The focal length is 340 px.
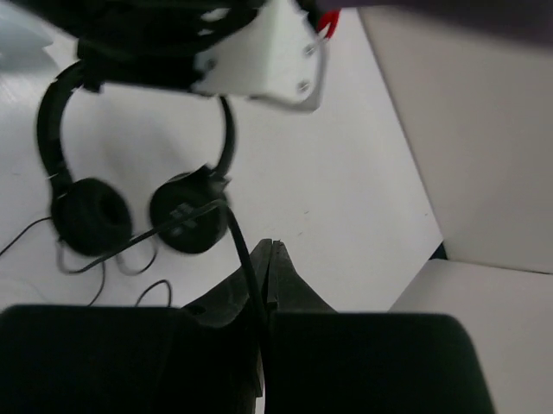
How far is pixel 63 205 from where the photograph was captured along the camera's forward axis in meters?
0.27

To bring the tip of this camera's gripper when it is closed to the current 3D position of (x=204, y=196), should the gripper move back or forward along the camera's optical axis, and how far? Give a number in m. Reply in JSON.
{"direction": "forward", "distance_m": 0.121}

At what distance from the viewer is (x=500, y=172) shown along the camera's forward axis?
1.937 ft

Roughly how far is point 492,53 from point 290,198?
14.53 inches

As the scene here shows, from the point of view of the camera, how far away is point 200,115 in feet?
1.50

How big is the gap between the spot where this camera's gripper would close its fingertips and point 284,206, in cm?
39.0

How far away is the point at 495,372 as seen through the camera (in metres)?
0.53

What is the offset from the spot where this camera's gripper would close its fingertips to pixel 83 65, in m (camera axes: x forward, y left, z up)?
(0.061, 0.120, 0.107)

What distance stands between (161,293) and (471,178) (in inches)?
22.85

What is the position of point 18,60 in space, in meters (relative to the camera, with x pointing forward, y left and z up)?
(0.347, 0.275, 0.149)

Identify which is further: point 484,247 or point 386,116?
point 484,247

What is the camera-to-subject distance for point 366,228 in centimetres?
64.5

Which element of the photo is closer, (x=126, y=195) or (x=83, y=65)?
(x=83, y=65)

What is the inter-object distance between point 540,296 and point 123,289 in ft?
2.26

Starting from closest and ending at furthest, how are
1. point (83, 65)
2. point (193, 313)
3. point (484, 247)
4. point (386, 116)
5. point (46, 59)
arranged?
point (193, 313) < point (83, 65) < point (46, 59) < point (386, 116) < point (484, 247)

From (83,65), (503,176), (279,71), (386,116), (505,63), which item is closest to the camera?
(279,71)

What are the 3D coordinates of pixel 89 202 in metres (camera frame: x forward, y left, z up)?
(0.277, 0.160, 0.002)

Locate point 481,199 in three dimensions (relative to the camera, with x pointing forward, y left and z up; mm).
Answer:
(652, -383, 9)

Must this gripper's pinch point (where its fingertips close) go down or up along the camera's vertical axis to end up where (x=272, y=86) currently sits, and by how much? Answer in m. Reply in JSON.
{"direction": "up", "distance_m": 0.080}

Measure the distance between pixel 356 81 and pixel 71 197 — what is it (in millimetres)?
508

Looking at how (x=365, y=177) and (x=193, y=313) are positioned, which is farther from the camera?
(x=365, y=177)

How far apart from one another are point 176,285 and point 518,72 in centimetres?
56.7

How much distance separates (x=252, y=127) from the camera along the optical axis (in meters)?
0.50

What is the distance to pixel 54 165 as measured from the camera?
0.27 m

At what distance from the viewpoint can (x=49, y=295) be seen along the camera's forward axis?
36.9 centimetres

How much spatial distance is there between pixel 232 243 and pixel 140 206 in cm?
13.7

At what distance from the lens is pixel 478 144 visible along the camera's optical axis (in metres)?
0.59
